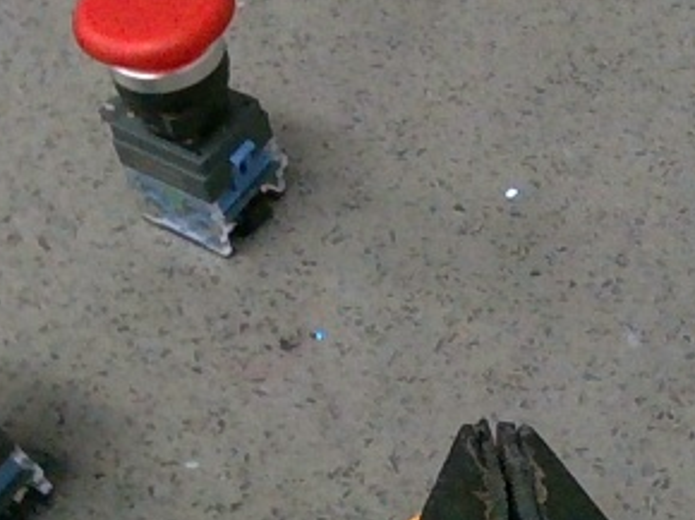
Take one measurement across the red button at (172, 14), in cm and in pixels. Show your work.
Physical span ≈ 3.7 cm
Opposite edges: (75, 14), (233, 14)
Span in pixels = 233 - 75 = 158 px
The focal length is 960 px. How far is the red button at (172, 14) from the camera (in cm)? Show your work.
Depth = focal length * physical span / span in pixels = 960 * 3.7 / 158 = 22.5 cm
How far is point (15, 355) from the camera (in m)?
0.255
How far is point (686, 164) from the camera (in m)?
0.287
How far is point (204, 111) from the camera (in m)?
0.240
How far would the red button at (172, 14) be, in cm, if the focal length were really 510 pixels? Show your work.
Depth = focal length * physical span / span in pixels = 510 * 3.7 / 158 = 11.9 cm
